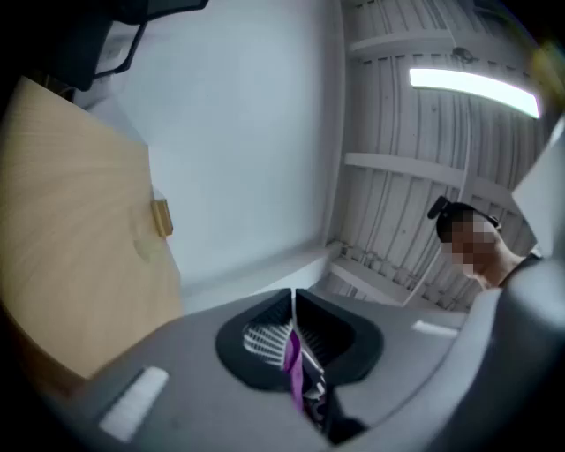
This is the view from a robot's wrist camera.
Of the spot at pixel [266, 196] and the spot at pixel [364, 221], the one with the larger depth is the spot at pixel [364, 221].
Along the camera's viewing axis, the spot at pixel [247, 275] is 133 cm out.
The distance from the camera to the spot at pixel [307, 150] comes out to 123 cm.
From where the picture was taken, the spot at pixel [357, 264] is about 184 cm away.
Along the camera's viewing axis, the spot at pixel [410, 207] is 117 cm out.
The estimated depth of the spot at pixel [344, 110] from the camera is 114 cm.
